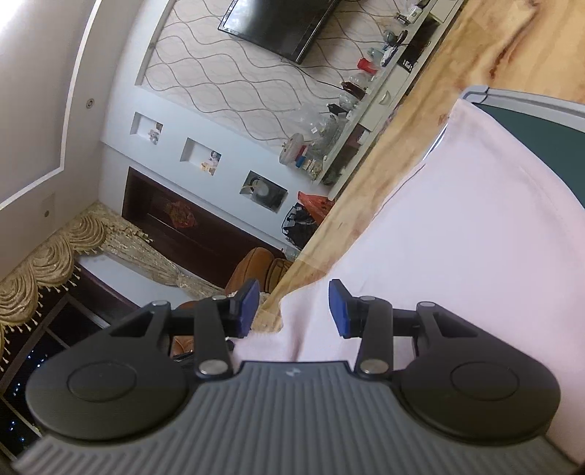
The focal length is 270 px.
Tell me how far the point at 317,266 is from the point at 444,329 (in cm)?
36.7

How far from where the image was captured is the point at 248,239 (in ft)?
8.717

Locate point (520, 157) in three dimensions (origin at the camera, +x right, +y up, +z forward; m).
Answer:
(0.122, 0.038, 0.106)

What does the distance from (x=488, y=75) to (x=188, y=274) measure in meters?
3.009

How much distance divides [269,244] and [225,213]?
512mm

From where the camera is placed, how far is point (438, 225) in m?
0.160

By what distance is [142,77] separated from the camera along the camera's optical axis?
195.7 cm

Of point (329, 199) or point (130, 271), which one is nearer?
point (329, 199)

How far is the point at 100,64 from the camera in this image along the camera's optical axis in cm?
167.7

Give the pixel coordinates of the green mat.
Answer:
[541,124]

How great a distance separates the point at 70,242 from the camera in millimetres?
2246

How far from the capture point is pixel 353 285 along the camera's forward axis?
237mm

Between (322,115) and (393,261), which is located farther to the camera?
(322,115)

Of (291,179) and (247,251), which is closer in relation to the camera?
(291,179)

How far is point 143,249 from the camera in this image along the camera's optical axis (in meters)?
2.708

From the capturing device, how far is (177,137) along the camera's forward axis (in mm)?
2200

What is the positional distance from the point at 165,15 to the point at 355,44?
1.644 m

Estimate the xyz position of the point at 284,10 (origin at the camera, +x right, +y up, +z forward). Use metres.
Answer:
(-0.067, 1.509, 1.454)
